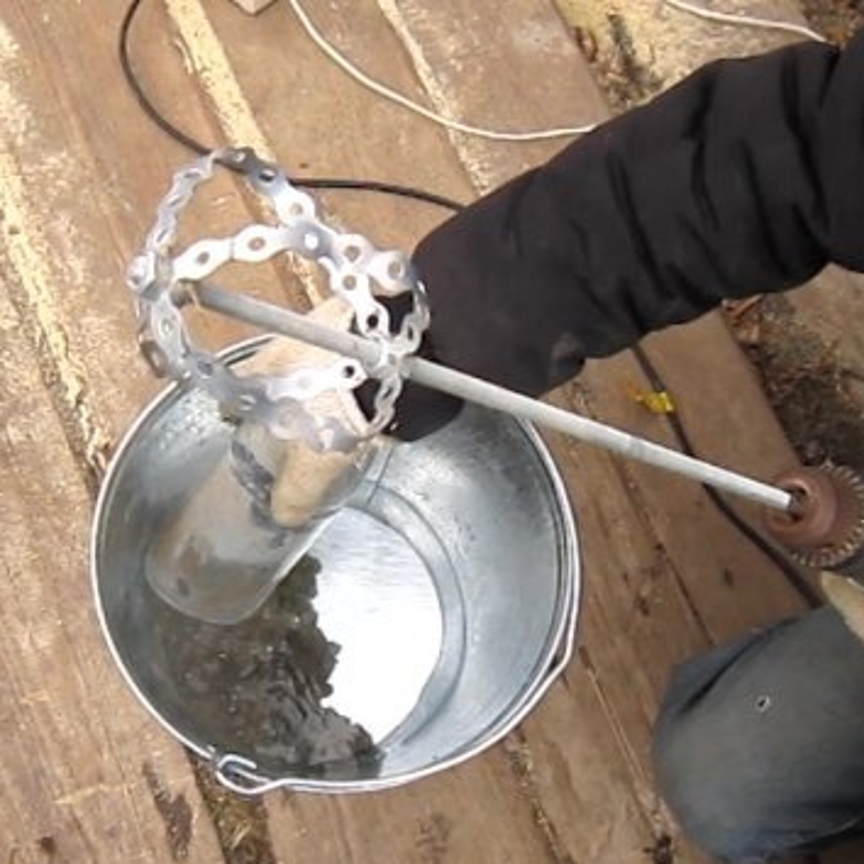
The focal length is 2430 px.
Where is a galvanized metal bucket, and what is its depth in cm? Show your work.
Position in the image: (364, 613)
Opposite edges: (101, 618), (574, 594)
Size in the image = sqrt((574 - 101)**2 + (618 - 594)**2) = 474 px
Physical size ~ 29.6 cm
Depth = focal length * physical size / size in the image = 2430 * 29.6 / 474 = 151.7 cm
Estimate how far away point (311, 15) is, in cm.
175.5
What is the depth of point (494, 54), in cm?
175.6
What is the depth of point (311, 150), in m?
1.717
